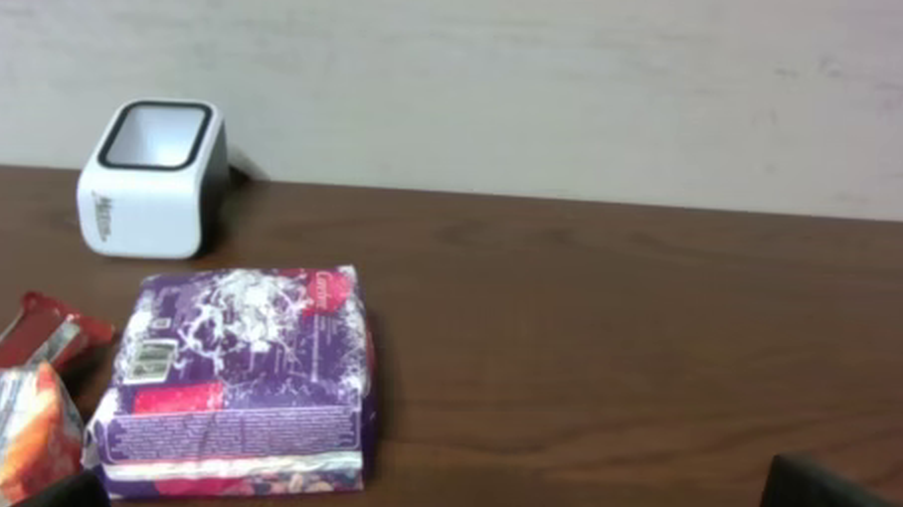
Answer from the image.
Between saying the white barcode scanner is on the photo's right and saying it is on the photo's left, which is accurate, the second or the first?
The second.
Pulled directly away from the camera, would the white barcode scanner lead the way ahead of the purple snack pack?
Yes.
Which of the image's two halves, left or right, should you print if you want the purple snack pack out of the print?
Right.
